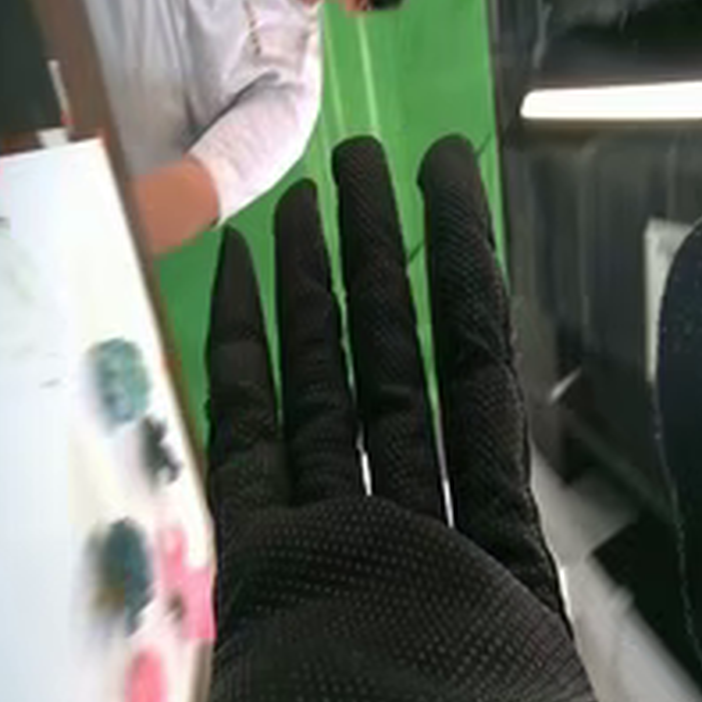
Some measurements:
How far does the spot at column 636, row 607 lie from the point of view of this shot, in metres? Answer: I'd estimate 2.208 m.
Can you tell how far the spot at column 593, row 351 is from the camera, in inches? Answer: 91.3 in, roughly.
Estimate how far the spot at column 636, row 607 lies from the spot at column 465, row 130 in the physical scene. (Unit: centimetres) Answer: They're about 191.0 cm apart.
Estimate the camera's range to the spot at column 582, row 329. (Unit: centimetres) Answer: It's about 225.4 cm away.
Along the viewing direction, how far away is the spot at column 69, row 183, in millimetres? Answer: Roughly 320 mm.
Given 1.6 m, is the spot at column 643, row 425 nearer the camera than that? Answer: no
